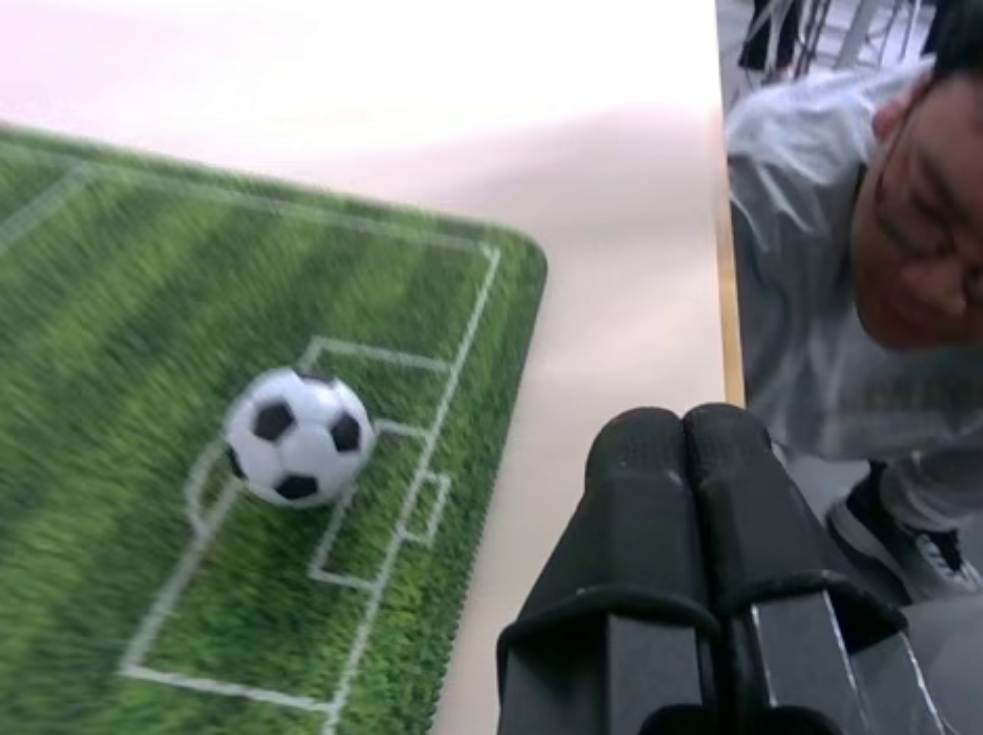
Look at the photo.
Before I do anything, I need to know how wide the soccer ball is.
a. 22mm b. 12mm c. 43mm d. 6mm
a. 22mm
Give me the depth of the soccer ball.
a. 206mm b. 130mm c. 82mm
b. 130mm
